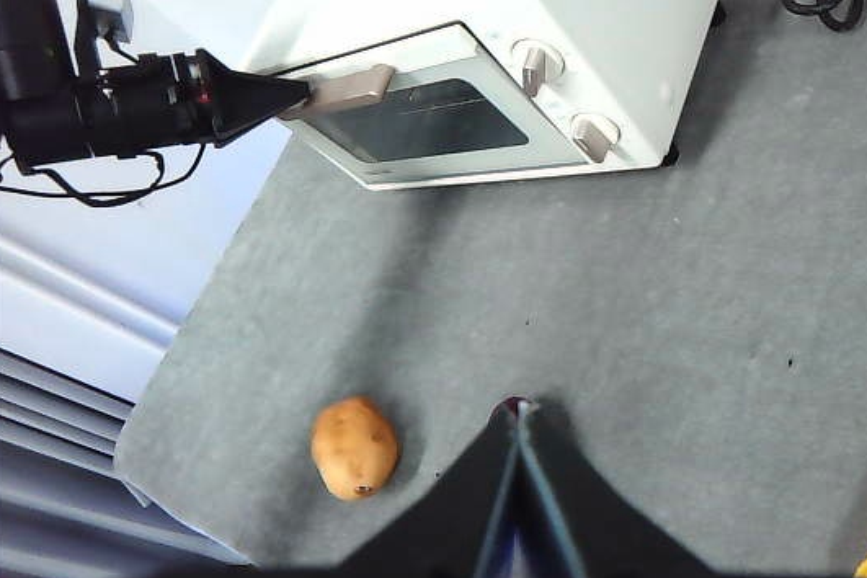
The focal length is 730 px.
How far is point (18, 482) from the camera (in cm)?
140.1
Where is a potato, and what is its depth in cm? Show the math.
Pixel: (355, 448)
Edges: (334, 403), (375, 492)
Size in the image = √((375 − 334)² + (492 − 403)²) = 98 px
Real size ≈ 8.2 cm
Distance from the camera = focal length × real size ÷ size in the image = 730 × 8.2 ÷ 98 = 61.1 cm
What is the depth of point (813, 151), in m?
0.508
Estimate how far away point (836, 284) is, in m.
0.452
